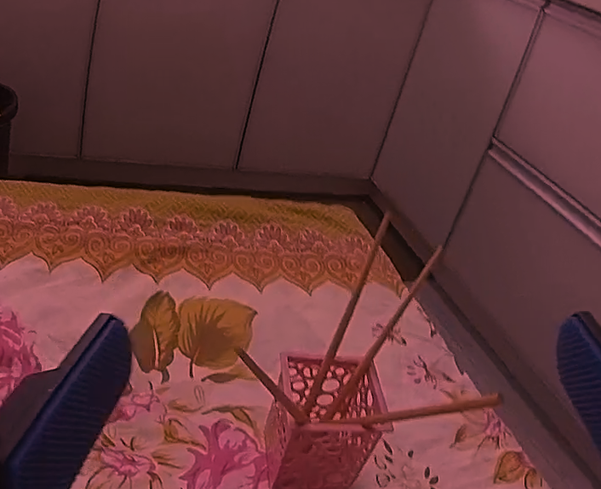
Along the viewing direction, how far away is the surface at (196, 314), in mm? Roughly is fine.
551 mm

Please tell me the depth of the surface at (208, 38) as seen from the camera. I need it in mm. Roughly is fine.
1107 mm

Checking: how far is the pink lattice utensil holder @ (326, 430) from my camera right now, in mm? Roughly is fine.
352 mm

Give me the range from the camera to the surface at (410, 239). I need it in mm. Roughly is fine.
1394 mm

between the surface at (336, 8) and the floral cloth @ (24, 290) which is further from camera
the surface at (336, 8)

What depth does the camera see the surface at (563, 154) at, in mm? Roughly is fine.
881 mm

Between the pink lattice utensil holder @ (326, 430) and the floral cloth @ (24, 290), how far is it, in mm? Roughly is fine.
342 mm

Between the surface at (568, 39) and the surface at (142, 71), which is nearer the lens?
the surface at (568, 39)

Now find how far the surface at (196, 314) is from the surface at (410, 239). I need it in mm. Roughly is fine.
939 mm

